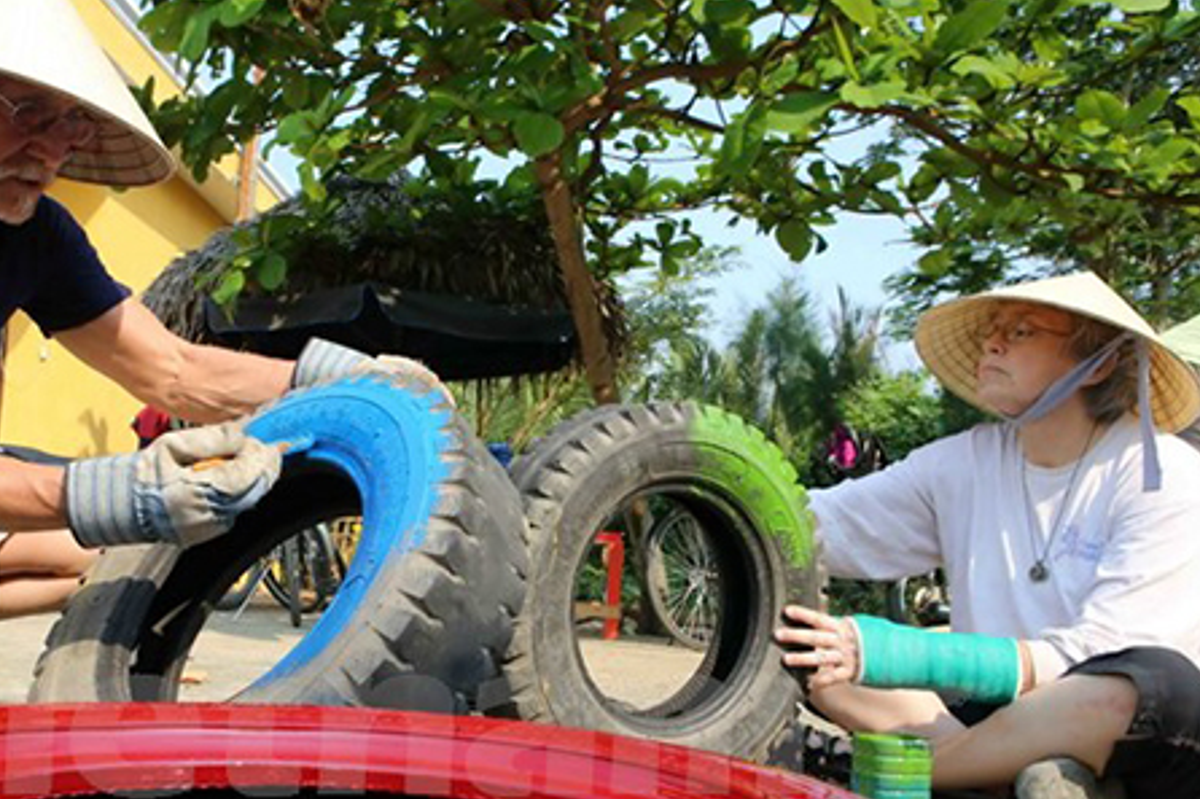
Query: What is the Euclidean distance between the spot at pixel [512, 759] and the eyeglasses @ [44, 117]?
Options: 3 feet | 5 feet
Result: 3 feet
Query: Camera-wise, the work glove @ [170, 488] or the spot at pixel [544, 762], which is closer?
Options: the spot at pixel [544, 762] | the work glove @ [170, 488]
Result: the spot at pixel [544, 762]
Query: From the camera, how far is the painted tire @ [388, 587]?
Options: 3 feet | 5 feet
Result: 5 feet
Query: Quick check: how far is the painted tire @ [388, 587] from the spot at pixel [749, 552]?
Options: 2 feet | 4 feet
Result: 2 feet
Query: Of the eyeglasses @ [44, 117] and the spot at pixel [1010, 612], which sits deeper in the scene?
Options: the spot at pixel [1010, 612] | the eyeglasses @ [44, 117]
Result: the spot at pixel [1010, 612]
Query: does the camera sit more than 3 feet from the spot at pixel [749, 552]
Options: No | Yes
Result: Yes
